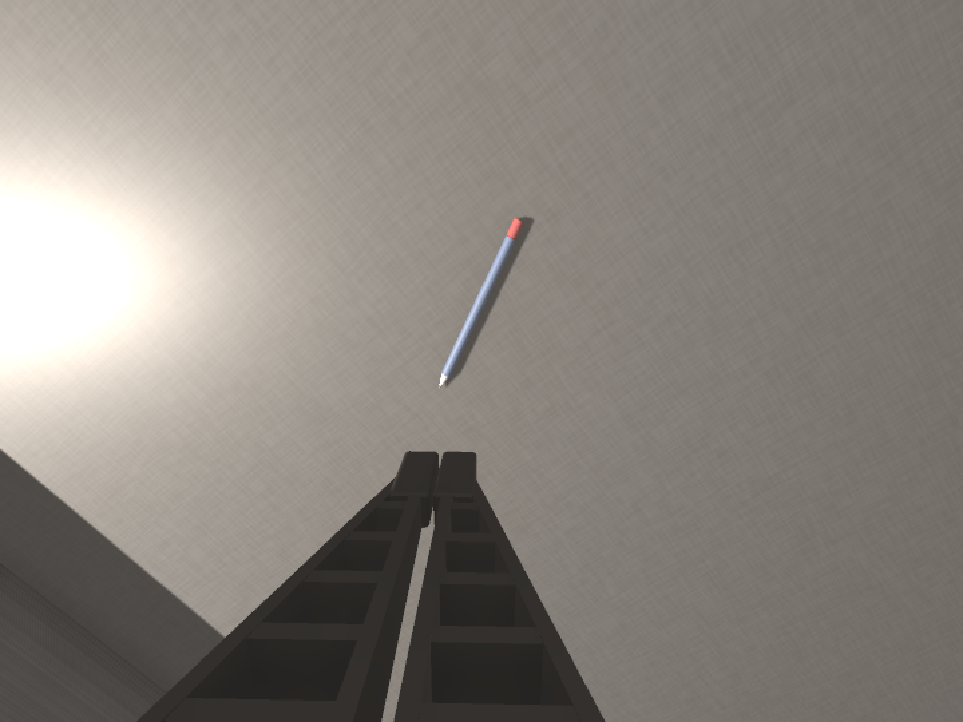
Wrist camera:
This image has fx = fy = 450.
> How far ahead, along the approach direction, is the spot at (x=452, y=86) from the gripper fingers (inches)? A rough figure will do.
Around 10 in forward.
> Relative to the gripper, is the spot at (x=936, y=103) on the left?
No
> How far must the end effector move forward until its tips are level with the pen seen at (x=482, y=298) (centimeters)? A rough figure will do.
24 cm from the fingertips.
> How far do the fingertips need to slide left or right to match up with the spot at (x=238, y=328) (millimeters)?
My estimate is 185 mm left.
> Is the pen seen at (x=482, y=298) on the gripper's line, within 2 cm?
Yes
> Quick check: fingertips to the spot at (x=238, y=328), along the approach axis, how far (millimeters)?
Roughly 251 mm ahead of the tips.
